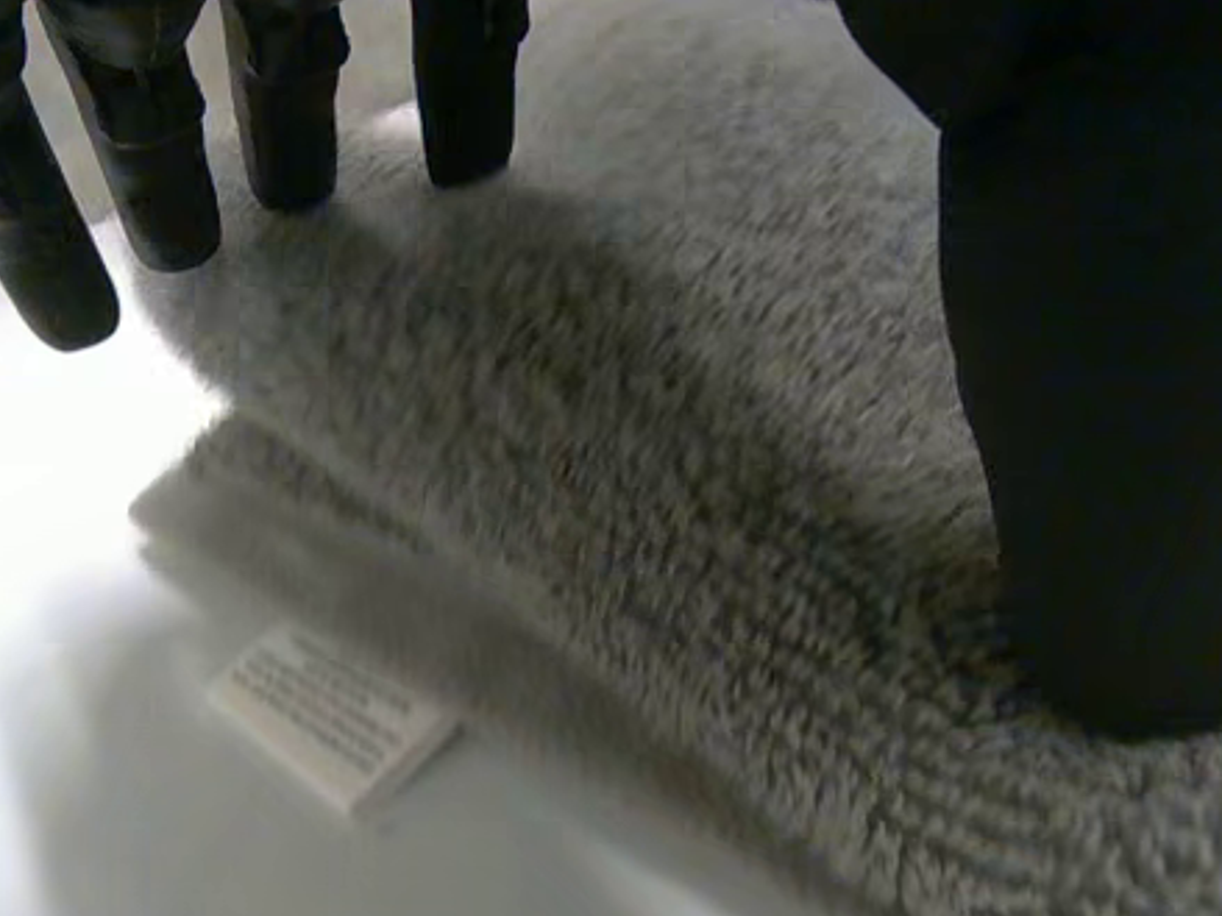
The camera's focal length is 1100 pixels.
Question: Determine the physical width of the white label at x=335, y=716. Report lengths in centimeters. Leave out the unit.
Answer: 4.4

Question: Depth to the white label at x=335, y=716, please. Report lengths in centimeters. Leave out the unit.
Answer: 36.0

